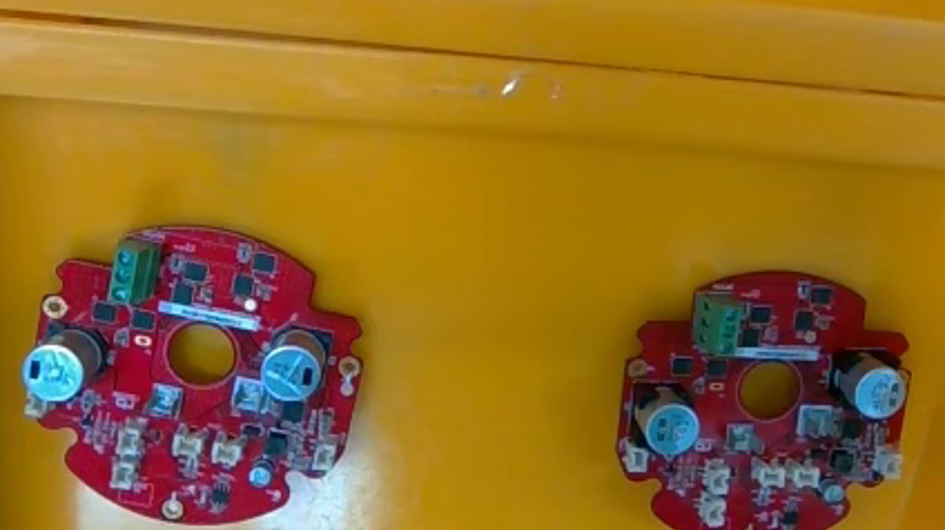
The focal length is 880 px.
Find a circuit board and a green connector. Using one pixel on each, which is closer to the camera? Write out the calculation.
Circuit board: at (765, 408), depth ≈ 27.4 cm
Green connector: at (134, 270), depth ≈ 23.4 cm
Depths: 23.4 < 27.4
Answer: green connector
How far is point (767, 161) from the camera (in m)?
0.251
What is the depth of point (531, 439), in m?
0.279
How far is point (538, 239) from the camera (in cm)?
25.5
